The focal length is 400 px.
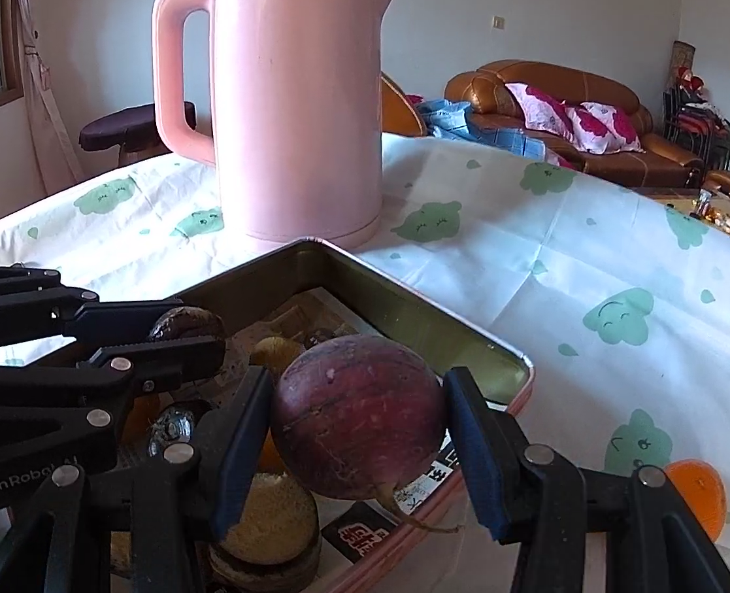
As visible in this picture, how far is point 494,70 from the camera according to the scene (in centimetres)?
222.7

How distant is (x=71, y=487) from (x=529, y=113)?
2433mm

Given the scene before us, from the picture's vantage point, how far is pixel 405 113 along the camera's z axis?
113.9cm

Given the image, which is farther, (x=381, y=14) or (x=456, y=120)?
(x=456, y=120)

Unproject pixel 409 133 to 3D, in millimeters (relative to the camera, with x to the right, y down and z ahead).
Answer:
(136, -489, 1133)

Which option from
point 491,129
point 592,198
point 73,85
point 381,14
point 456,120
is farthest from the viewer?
point 73,85

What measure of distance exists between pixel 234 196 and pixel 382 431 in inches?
9.80

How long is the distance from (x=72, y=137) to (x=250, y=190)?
7.696 ft

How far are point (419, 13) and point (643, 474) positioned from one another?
2693 millimetres

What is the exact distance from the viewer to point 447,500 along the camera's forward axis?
0.121 meters

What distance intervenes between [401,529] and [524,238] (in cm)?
25.4

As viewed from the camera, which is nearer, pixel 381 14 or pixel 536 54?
pixel 381 14

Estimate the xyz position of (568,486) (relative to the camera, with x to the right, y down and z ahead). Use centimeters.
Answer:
(4.0, 3.8, 6.6)

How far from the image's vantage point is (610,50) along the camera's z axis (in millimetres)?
2497

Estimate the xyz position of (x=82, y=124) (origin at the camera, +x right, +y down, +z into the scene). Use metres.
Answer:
(-1.642, -0.970, 1.738)

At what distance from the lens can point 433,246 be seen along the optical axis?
31.1 cm

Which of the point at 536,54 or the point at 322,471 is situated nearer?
the point at 322,471

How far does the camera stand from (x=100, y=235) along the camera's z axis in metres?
0.308

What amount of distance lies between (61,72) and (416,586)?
258.8 centimetres

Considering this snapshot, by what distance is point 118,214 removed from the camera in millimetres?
326

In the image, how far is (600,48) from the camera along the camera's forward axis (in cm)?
246.5

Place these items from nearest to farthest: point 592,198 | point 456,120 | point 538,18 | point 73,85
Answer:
point 592,198 → point 456,120 → point 73,85 → point 538,18

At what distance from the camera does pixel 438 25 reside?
6.951ft
